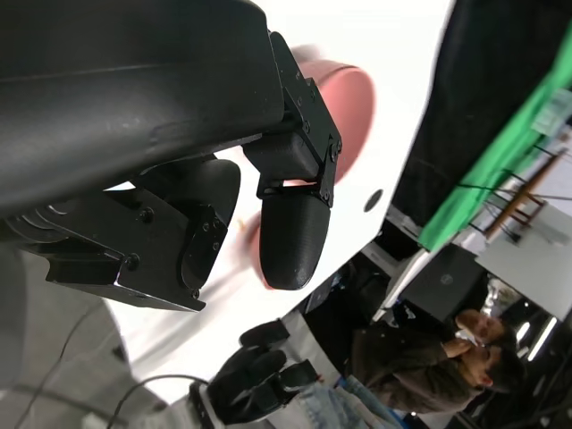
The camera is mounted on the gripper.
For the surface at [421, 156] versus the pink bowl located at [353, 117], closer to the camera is the pink bowl located at [353, 117].
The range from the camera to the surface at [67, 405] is 1.436 metres.
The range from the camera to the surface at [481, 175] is 0.942 metres.
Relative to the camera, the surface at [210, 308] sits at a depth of 0.517 metres.
